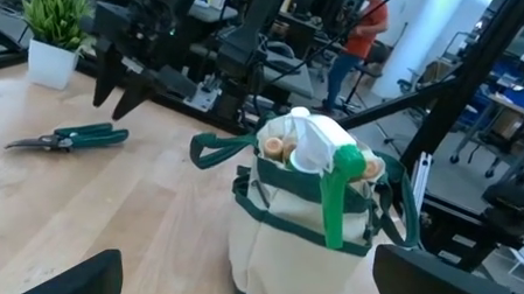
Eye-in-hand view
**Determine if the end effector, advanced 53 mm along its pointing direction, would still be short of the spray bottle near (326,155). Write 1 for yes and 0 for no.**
1

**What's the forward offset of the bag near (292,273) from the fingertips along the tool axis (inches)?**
6.5 in

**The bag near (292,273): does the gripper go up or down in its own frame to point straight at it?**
down

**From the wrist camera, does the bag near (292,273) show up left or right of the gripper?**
right

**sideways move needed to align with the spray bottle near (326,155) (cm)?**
6.1 cm to the right

